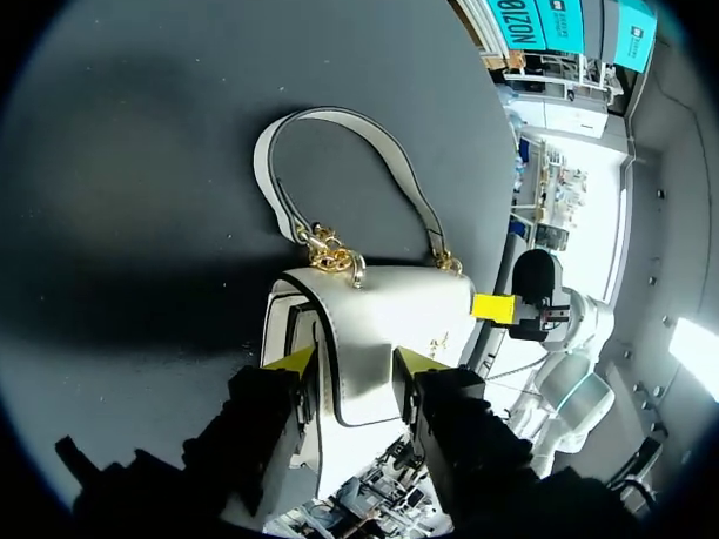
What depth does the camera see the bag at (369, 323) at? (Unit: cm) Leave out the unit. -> 11.4
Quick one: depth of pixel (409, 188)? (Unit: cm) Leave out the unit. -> 17.7
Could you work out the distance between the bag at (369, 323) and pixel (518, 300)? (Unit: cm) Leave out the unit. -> 20.1
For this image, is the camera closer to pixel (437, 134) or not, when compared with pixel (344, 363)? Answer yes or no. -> no
